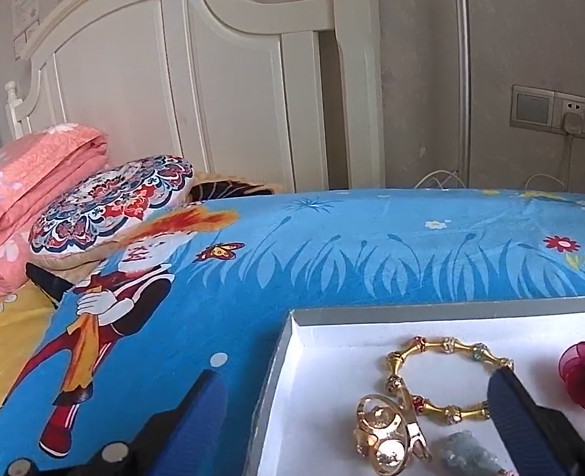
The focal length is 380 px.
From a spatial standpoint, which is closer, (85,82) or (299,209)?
(299,209)

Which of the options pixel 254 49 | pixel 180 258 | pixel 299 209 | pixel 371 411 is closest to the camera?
pixel 371 411

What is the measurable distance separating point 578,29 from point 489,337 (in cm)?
68.4

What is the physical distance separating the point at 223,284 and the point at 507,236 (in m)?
0.262

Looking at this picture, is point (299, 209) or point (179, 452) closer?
point (179, 452)

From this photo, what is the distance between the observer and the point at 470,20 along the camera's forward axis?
1.909ft

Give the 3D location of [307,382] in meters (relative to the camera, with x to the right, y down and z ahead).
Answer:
(0.007, 0.081, 0.203)

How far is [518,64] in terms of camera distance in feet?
1.900

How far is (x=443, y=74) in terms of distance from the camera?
2.152 ft

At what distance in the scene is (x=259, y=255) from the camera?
0.347 meters

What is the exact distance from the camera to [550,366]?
6.92 inches

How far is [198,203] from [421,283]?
1.010ft

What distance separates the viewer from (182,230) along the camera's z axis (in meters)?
0.409

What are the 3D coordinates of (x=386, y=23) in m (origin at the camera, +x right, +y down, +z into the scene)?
(0.168, -0.432, 0.656)

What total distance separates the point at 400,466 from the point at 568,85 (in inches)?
29.25

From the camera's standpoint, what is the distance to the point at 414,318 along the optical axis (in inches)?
8.36

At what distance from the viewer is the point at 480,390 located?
0.580 feet

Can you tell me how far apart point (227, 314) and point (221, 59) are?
69.8 cm

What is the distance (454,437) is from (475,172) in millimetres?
683

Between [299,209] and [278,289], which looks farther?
[299,209]

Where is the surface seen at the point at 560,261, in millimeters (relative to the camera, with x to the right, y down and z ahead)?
(230, 16, 270)

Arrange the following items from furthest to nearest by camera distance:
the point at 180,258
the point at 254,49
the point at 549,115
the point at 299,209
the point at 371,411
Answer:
the point at 254,49, the point at 549,115, the point at 299,209, the point at 180,258, the point at 371,411

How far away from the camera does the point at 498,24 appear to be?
0.561 m
